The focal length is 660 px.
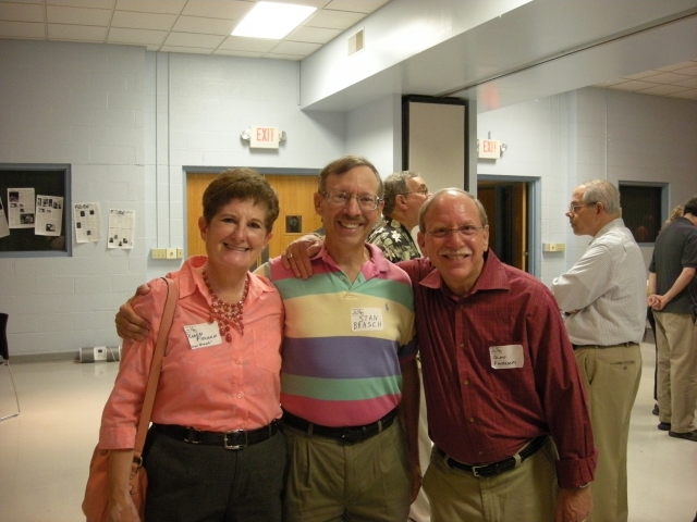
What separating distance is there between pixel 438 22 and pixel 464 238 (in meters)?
3.69

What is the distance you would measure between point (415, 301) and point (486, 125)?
7.55 metres

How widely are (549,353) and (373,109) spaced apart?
19.4 feet

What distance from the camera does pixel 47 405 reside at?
5664 mm

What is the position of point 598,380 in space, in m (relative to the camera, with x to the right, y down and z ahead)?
(1.21, 0.58, 3.19)

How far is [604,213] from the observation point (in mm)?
3367

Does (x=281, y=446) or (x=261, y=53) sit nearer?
(x=281, y=446)

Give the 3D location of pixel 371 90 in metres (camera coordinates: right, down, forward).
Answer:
(0.25, -1.79, 6.92)

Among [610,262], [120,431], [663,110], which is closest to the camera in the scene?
[120,431]

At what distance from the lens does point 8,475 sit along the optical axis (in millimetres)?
4125

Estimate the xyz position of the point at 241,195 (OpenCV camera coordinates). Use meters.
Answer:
(-0.30, -0.18, 1.83)

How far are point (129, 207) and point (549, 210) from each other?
5.79 metres

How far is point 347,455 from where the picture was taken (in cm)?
191

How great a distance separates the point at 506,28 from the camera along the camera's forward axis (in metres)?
4.73

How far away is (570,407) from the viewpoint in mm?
1882

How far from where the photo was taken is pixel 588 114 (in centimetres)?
955

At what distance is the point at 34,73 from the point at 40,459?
4.53 m

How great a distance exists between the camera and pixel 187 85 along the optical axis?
7703mm

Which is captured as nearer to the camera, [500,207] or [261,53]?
[261,53]

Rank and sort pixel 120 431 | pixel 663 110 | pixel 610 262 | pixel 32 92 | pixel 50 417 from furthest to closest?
1. pixel 663 110
2. pixel 32 92
3. pixel 50 417
4. pixel 610 262
5. pixel 120 431

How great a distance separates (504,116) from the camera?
9305 millimetres

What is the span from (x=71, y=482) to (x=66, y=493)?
0.16m
